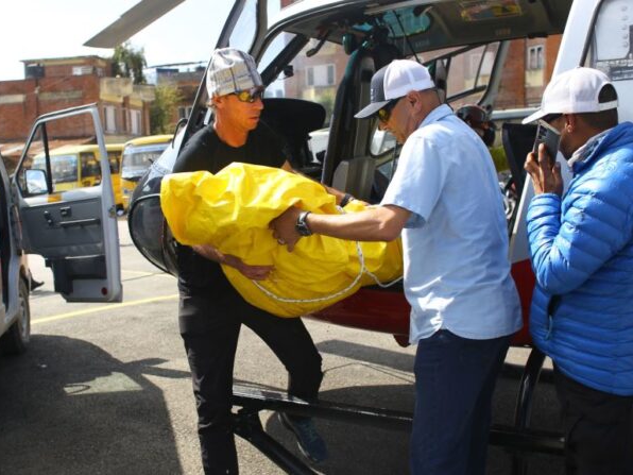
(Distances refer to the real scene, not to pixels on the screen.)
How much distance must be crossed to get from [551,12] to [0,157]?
4.49m

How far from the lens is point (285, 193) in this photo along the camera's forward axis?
2.65 metres

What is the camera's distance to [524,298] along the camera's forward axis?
10.4 feet

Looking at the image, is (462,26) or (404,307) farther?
(462,26)

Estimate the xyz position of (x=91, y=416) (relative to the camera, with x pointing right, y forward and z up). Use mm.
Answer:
(-1451, 4523, -1152)

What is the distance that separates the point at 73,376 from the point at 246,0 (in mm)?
3129

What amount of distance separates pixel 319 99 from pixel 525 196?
2.16 meters

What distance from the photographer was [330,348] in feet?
19.6

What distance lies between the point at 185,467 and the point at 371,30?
2987 millimetres

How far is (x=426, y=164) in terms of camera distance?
224cm

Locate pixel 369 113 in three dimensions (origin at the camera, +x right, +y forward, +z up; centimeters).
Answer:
(19, 251, 44)

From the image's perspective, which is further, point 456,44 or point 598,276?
point 456,44

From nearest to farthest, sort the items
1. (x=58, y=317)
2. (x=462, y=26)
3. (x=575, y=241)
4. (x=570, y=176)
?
(x=575, y=241), (x=570, y=176), (x=462, y=26), (x=58, y=317)

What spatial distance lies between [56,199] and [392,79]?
151 inches

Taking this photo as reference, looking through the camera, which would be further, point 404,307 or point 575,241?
point 404,307

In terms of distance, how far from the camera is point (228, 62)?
3105 mm

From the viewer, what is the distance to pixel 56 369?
18.2ft

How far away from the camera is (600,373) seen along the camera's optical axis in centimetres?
228

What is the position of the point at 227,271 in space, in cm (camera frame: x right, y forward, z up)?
(-38, 298, -14)

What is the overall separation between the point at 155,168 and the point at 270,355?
7.60ft

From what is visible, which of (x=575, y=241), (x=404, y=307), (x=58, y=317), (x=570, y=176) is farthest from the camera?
(x=58, y=317)

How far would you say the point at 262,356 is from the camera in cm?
569

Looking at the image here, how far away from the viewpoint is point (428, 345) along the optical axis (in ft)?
7.86
